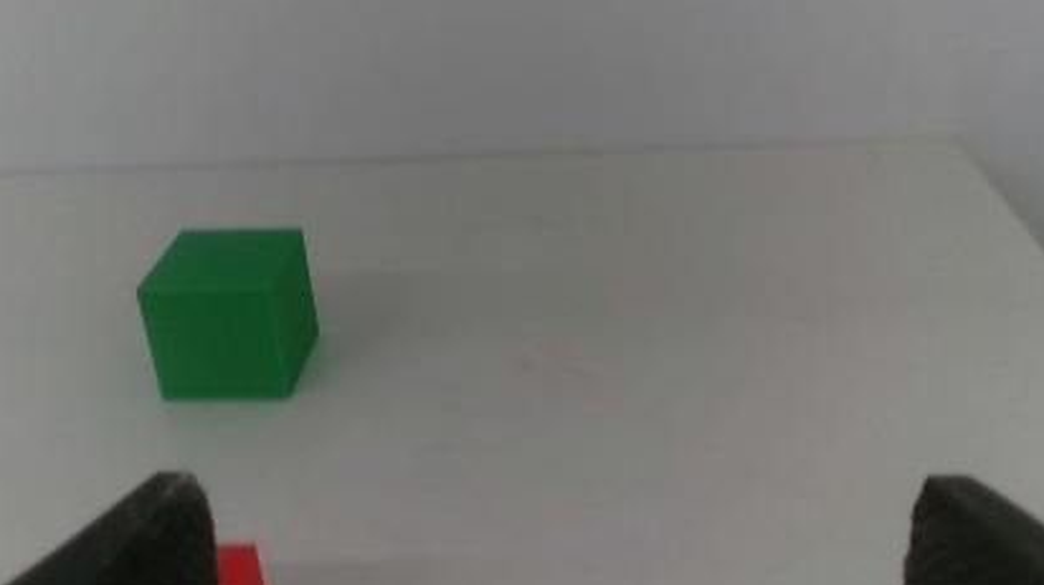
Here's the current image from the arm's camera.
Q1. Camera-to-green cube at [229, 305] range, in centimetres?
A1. 42.6 cm.

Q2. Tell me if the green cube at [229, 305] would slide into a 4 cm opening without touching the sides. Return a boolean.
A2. False

